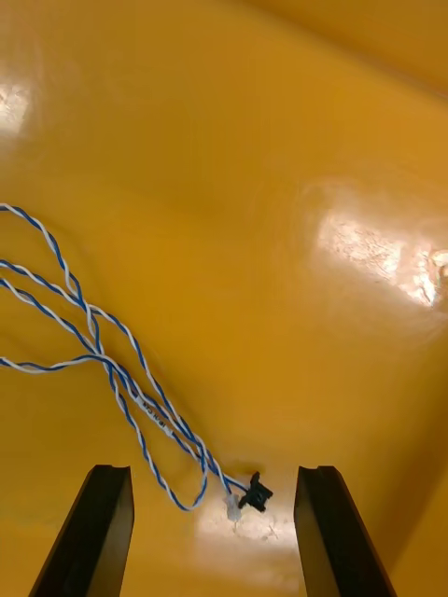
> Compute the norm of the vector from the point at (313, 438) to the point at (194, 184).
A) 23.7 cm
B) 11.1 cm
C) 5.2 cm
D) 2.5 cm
B)
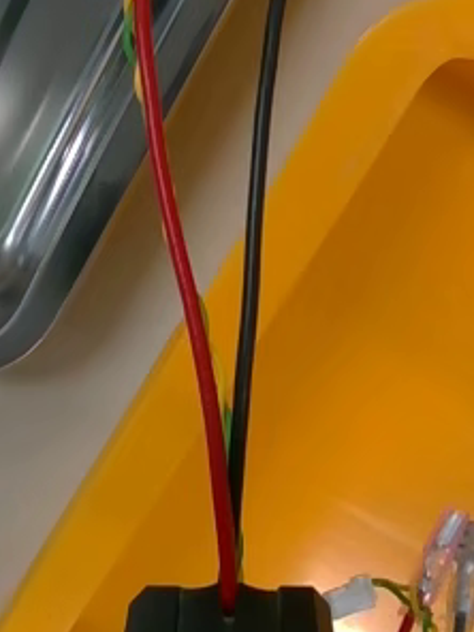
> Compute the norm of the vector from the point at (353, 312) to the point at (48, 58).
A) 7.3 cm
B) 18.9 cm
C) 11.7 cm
C)
